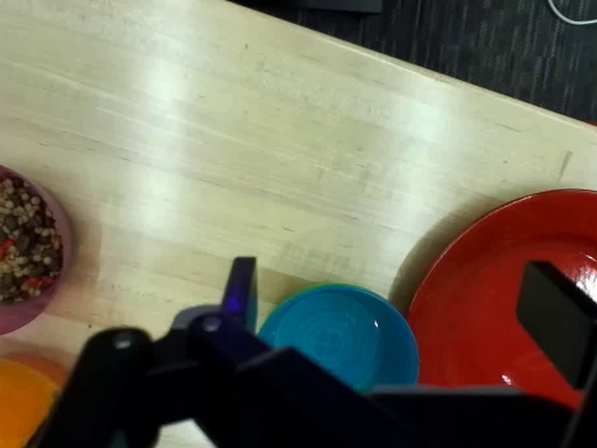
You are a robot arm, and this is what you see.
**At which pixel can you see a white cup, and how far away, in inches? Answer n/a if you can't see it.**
n/a

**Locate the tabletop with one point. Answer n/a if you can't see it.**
274,185

